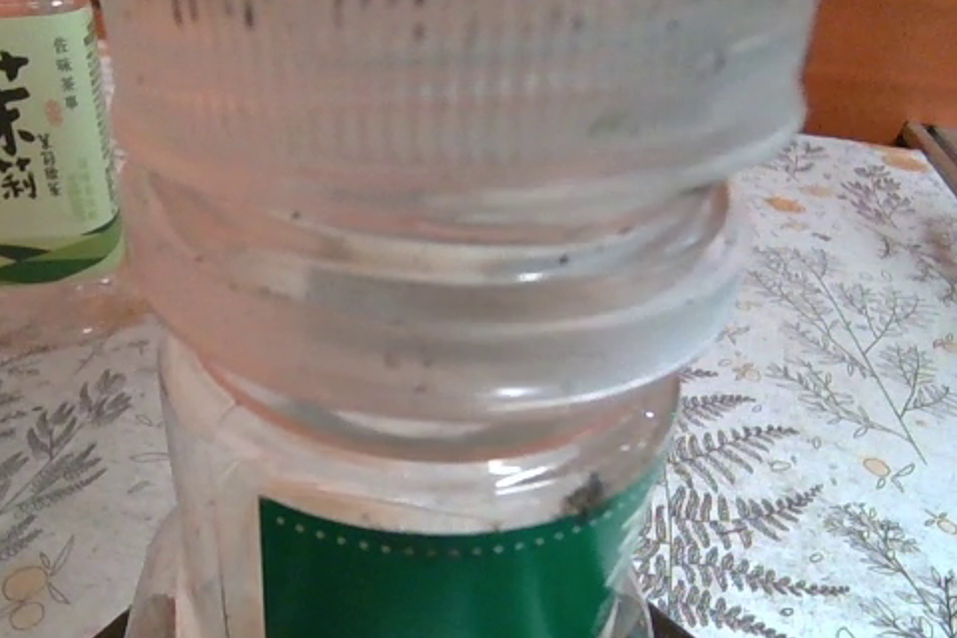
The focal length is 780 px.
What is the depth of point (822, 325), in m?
0.330
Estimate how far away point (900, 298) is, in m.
0.356
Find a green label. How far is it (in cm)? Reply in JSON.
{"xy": [385, 625], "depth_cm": 5.5}
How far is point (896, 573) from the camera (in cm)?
21.9
